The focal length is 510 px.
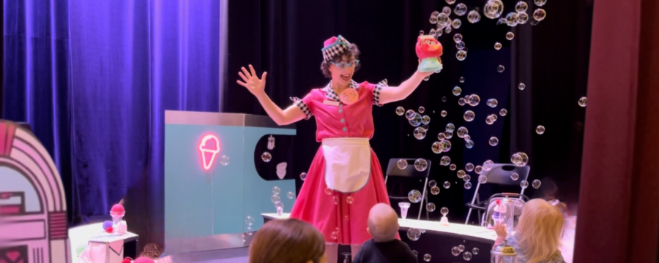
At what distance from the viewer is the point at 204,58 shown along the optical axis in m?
4.33

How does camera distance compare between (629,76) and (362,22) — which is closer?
(629,76)

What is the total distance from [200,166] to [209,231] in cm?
48

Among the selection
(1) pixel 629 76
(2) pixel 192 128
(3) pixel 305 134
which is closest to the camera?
(1) pixel 629 76

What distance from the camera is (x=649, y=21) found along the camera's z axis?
6.36 feet

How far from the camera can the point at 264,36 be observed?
4574 millimetres

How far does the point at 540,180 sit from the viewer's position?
4.17 metres

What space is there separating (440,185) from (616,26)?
10.7ft

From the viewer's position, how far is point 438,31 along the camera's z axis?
2.74 m

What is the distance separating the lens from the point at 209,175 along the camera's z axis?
3730 mm

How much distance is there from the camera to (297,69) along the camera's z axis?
4734 mm

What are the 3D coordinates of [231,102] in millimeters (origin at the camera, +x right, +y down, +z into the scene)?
(-830, -244, 4340)

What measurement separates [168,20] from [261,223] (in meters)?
1.79

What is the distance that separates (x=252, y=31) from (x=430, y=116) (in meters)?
1.88

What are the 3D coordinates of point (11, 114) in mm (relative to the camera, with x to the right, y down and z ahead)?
(-2121, -115, 3432)

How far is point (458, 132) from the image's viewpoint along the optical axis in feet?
9.93

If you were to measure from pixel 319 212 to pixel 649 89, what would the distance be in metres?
1.36

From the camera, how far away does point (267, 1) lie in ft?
14.8

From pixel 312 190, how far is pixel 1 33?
7.55 ft

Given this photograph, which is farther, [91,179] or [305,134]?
[305,134]

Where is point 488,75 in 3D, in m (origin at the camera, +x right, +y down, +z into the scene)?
(1.46, -0.52, 4.75)

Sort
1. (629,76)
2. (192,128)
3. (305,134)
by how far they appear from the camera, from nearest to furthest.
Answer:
(629,76)
(192,128)
(305,134)

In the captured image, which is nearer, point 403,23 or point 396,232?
point 396,232
